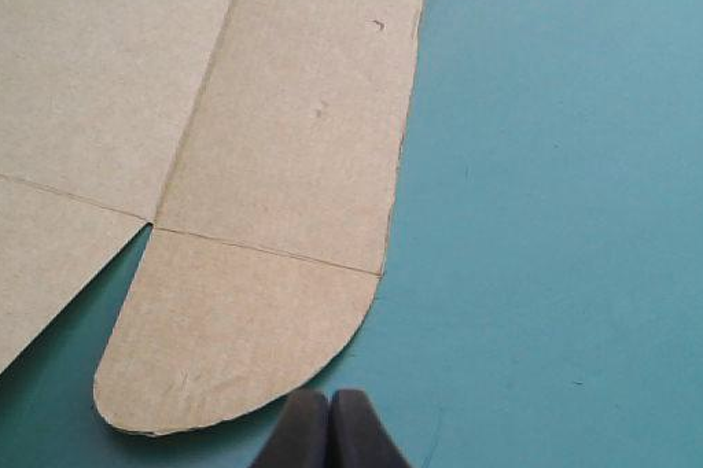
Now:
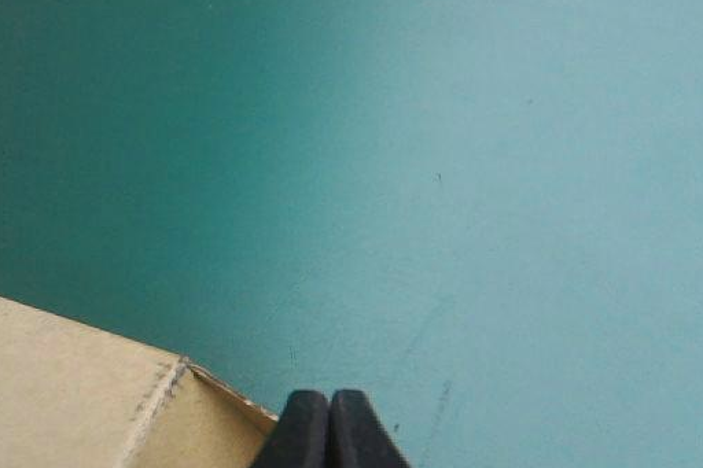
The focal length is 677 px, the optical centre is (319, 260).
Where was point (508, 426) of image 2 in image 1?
[500, 14]
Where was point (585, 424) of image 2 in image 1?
[573, 14]
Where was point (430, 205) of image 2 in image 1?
out of view
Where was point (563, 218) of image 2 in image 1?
out of view
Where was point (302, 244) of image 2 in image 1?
out of view
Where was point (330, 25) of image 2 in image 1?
out of view
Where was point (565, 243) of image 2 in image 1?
out of view
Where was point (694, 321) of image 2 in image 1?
out of view
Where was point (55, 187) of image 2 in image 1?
out of view
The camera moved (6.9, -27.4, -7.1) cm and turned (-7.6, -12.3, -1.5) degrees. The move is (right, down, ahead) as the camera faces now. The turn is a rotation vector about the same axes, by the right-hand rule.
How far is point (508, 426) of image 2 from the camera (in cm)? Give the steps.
Match in image 1: (500, 14)
Lens distortion: small
Corrected for the turn = (500, 14) rotated by (7.6, 12.3, 1.5) degrees = (695, -115)
Disparity in y = -115 - 426 = -541 px
Pixels from centre = -115 - 260 = -375 px
Depth = (focal length · move down - pixels from centre · move ahead) / disparity = (677 · (-27.4) - (-375) · (-7.1)) / (-541) = (-18549.8 - 2662.5) / (-541) = -21212.3 / (-541) = 39.2 cm
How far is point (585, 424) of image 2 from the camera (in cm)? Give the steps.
Match in image 1: (573, 14)
Lens distortion: small
Corrected for the turn = (573, 14) rotated by (7.6, 12.3, 1.5) degrees = (790, -121)
Disparity in y = -121 - 424 = -545 px
Pixels from centre = -121 - 260 = -381 px
Depth = (focal length · move down - pixels from centre · move ahead) / disparity = (677 · (-27.4) - (-381) · (-7.1)) / (-545) = (-18549.8 - 2705.1) / (-545) = -21254.9 / (-545) = 39.0 cm
